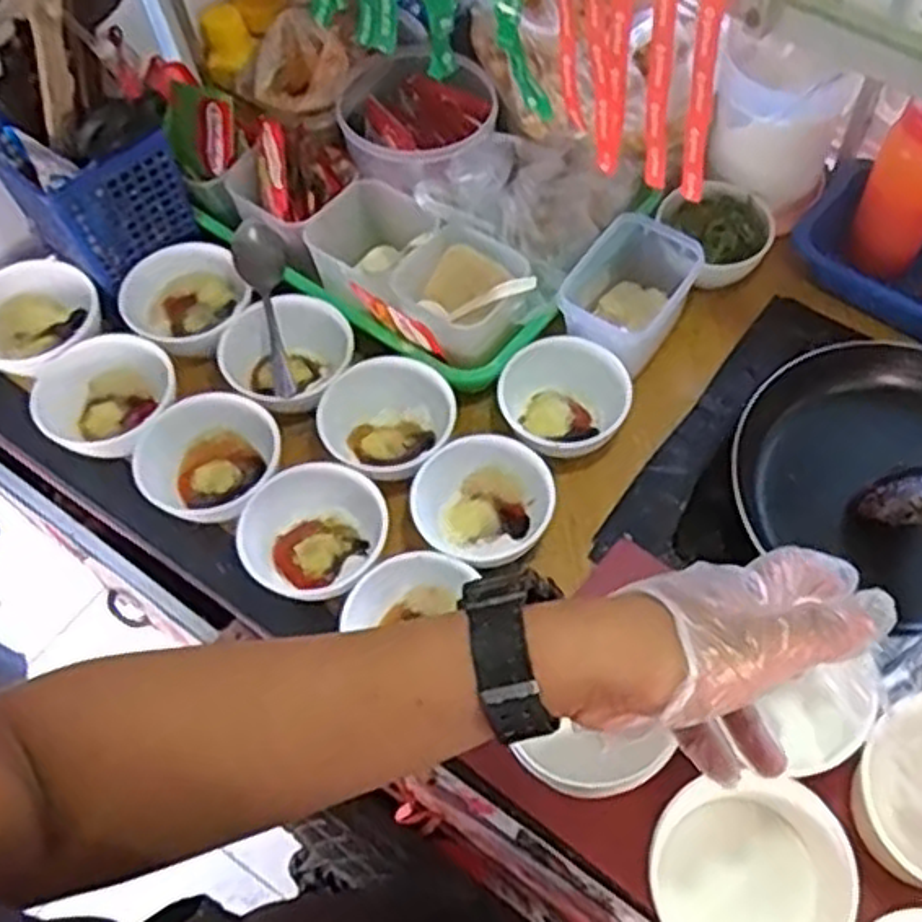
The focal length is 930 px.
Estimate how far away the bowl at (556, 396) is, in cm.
67.9
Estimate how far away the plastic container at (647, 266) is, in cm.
71.3
